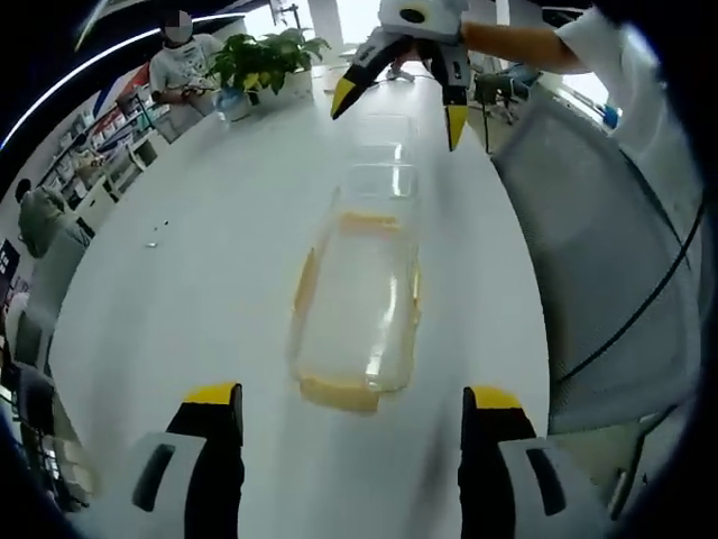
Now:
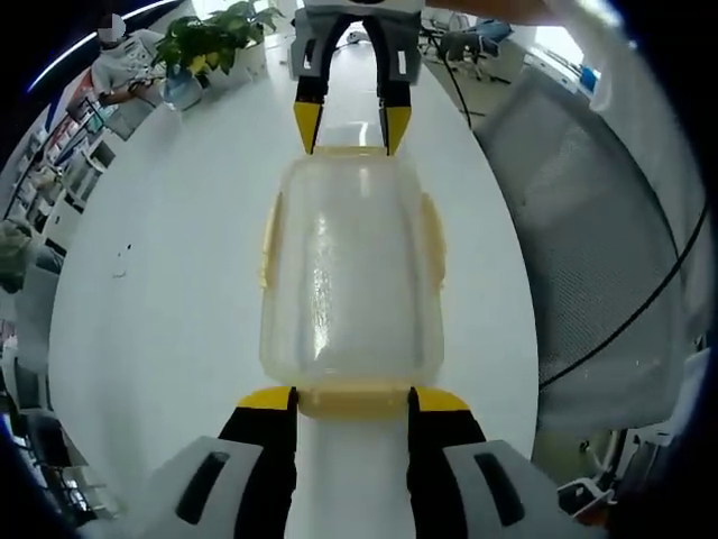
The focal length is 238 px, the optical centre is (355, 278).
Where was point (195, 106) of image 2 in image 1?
[243, 119]
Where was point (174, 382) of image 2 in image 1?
[181, 343]
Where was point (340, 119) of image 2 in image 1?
[376, 140]
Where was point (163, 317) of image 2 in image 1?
[186, 285]
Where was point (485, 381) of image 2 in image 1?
[493, 374]
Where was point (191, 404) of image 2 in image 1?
[191, 366]
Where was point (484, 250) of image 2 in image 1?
[495, 254]
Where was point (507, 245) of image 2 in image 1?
[518, 252]
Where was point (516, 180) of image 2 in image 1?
[529, 198]
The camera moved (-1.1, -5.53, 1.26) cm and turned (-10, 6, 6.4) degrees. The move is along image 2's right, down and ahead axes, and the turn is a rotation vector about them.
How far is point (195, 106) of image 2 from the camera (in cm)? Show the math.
In image 1: (243, 119)
Lens distortion: too large to triangulate
Depth by eye ≈ 46.0 cm
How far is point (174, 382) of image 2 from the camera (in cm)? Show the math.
In image 1: (181, 343)
Lens distortion: too large to triangulate
Depth by eye ≈ 19.3 cm
